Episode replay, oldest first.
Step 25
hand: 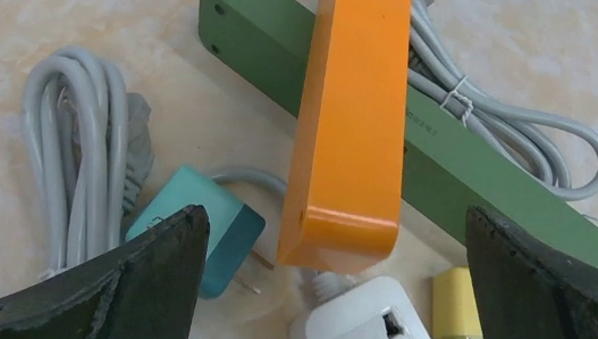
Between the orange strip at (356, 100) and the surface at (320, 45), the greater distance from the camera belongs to the surface at (320, 45).
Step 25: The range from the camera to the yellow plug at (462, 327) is 8 in.
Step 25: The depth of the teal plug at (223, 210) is 8 in.
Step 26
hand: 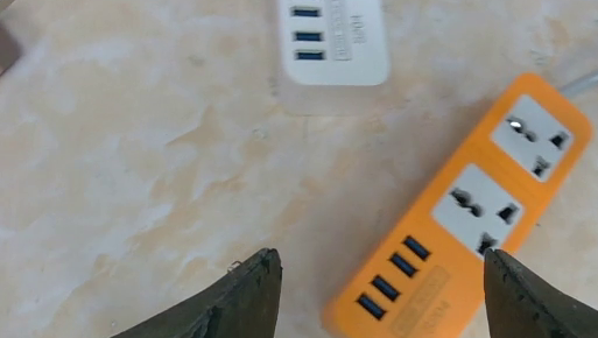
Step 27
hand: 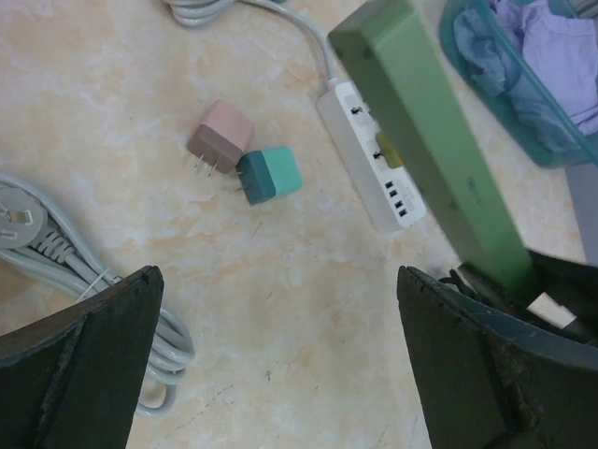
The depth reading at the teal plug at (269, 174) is 13 in.
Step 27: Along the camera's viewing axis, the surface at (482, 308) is 4 in out.
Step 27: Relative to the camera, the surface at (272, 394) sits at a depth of 13 in.
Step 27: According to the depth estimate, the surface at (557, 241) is 25 in from the camera.
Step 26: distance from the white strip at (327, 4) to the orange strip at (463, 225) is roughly 5 in
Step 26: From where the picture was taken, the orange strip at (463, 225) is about 8 in away.
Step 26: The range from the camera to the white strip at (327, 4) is 9 in.
